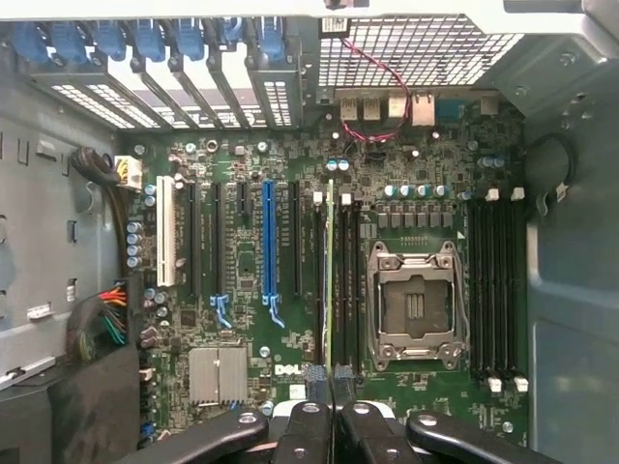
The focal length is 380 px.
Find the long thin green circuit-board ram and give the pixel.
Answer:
[330,271]

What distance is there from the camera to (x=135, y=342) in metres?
0.29

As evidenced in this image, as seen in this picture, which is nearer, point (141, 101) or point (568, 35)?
point (568, 35)

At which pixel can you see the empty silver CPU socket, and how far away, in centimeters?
(413, 303), 30.3 centimeters

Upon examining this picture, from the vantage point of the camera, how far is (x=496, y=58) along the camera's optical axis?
0.753ft

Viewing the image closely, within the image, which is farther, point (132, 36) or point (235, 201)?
point (235, 201)

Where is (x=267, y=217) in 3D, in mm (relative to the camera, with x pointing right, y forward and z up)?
(-32, 300, 15)

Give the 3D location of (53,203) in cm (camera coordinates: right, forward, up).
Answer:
(-15.6, 23.0, 2.0)

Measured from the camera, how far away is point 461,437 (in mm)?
83

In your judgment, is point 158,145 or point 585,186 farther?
point 158,145

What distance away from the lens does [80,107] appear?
0.806 ft

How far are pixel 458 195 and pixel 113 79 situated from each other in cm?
25.4

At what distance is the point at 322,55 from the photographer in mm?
225

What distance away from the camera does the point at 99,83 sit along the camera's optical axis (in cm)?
21.4

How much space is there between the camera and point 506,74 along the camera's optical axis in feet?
0.79

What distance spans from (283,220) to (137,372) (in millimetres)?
158

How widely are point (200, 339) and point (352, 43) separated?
240 mm

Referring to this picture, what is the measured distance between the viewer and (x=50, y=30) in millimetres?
186

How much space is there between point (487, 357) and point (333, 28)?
0.27m
